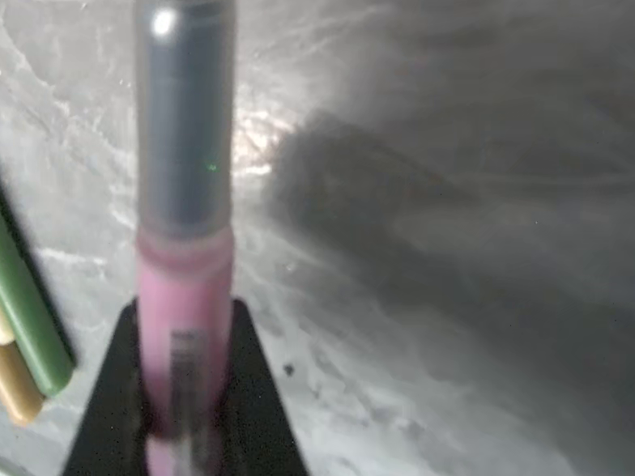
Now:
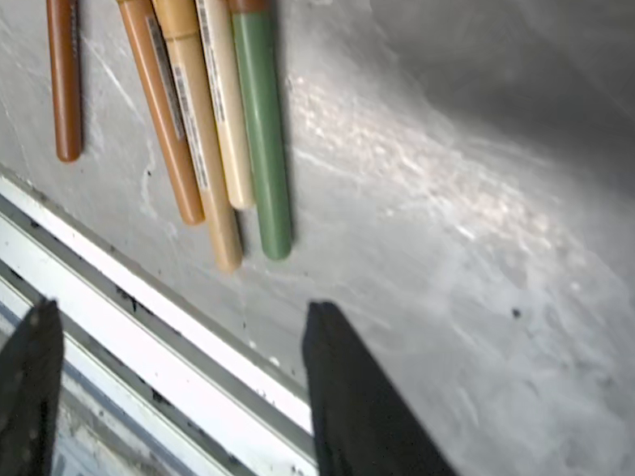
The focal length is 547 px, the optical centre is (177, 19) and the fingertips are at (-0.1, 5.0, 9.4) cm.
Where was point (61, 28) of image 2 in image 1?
out of view
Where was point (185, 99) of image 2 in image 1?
out of view
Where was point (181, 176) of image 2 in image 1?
out of view
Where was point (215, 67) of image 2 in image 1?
out of view
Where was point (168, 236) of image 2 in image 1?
out of view
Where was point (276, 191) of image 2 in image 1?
[27, 309]
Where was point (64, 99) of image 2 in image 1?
out of view
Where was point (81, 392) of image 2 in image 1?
out of view
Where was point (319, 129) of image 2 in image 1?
[46, 217]
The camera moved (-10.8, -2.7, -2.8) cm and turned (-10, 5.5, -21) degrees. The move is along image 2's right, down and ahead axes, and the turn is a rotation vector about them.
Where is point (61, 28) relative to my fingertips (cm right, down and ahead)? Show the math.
Same point in image 1: out of view, so can't triangulate
Estimated depth ~ 21.2 cm
Right of the camera = (x - centre x) * depth / focal length = (61 - 177) * 21.2 / 547 = -4.5 cm
Down from the camera = (y - centre y) * depth / focal length = (28 - 19) * 21.2 / 547 = 0.3 cm
From the fingertips = (right, down, depth) - fingertips = (-4.5, 0.3, 21.2) - (-0.1, 5.0, 9.4) = (-4.4, -4.7, 11.8) cm
Is that point where the fingertips would close? no
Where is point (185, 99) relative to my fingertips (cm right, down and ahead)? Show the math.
Same point in image 1: out of view, so can't triangulate
Estimated depth ~ 18.7 cm
Right of the camera = (x - centre x) * depth / focal length = (185 - 177) * 18.7 / 547 = 0.3 cm
Down from the camera = (y - centre y) * depth / focal length = (99 - 19) * 18.7 / 547 = 2.7 cm
From the fingertips = (right, down, depth) - fingertips = (0.3, 2.7, 18.7) - (-0.1, 5.0, 9.4) = (0.4, -2.3, 9.3) cm
Is that point where the fingertips would close? no
